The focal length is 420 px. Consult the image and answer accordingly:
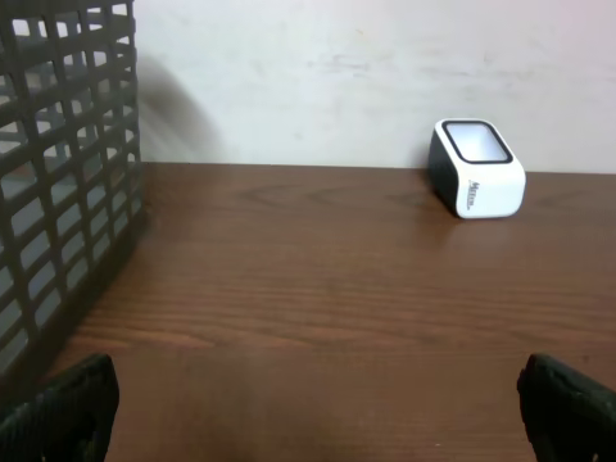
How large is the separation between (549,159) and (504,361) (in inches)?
17.20

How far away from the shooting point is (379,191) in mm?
556

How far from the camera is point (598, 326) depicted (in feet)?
1.172

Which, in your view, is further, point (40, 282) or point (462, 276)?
point (462, 276)

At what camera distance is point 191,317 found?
34.5 centimetres

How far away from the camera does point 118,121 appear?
13.37 inches

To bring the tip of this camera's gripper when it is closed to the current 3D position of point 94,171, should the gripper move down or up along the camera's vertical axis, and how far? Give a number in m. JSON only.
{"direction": "up", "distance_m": 0.078}

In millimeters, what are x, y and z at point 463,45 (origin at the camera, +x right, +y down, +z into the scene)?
(203, -241, 536)

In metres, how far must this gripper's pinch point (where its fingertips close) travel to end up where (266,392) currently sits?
0.211

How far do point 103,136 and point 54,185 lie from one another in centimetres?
7.1

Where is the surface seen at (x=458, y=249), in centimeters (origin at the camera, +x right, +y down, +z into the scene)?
(16.4, 2.0, 45.0)

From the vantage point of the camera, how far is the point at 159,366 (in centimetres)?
30.2

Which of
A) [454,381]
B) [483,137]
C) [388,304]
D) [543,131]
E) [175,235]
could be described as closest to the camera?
[454,381]

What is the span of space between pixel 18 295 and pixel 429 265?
1.123ft

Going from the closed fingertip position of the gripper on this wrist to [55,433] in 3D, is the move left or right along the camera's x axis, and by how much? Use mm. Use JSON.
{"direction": "left", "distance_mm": 46}

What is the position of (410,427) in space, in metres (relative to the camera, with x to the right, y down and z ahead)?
(0.067, 0.129, 0.270)

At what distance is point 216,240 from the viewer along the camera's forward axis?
1.453ft

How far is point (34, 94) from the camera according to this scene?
229mm

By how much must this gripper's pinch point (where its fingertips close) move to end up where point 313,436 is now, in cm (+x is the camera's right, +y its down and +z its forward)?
(0.3, 9.6, 16.7)

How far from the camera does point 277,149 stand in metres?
0.600

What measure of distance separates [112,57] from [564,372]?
1.130 ft

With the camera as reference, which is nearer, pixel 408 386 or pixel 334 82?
pixel 408 386

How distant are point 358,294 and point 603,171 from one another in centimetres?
52.4

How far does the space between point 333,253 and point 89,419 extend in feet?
1.164

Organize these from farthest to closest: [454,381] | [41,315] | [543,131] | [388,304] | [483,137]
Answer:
[543,131] > [483,137] > [388,304] > [454,381] > [41,315]

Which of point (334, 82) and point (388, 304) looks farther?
point (334, 82)

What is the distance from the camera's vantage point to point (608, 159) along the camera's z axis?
0.638 m
